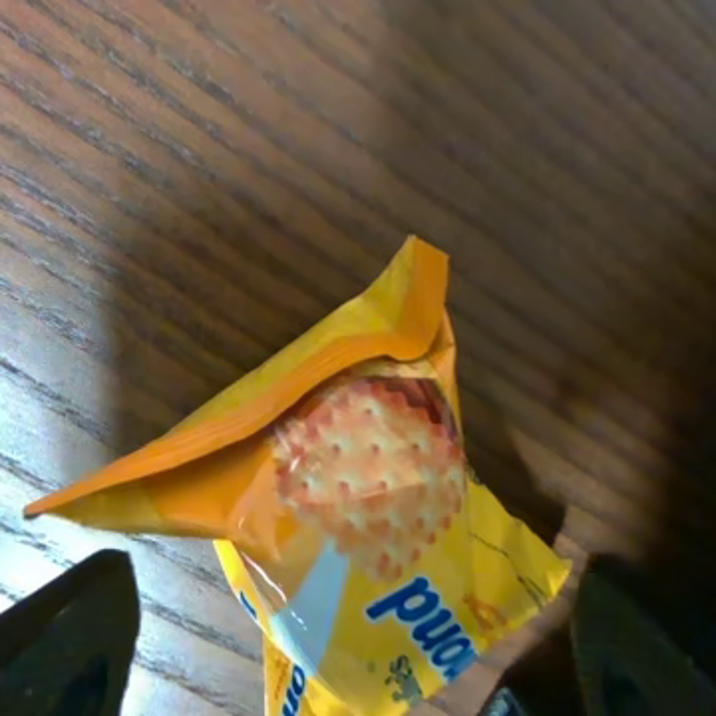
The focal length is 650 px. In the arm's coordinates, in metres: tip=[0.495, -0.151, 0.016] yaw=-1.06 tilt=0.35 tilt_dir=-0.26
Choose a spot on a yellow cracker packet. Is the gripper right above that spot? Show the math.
Yellow cracker packet: at (388, 569)
Where the gripper would land: (344, 587)
Gap right in the picture ≈ 0.002 m
Gap up in the picture ≈ 0.010 m
Picture right, in the arm's axes = (cos(yaw), sin(yaw)) = (cos(-1.06), sin(-1.06)) = (0.489, -0.872)
Picture up, in the arm's axes = (-sin(yaw), cos(yaw)) = (0.872, 0.489)
Move = gap right × picture right + gap up × picture up = 0.002 × (0.489, -0.872) + 0.010 × (0.872, 0.489) = (0.010, 0.003) m
New position = tip + move = (0.495, -0.151) + (0.010, 0.003) = (0.505, -0.148) m
Distance to move = √(0.010² + 0.003²) = 0.010 m
Lined up (within 0.02 m)? 0.010 < 0.02, so yes
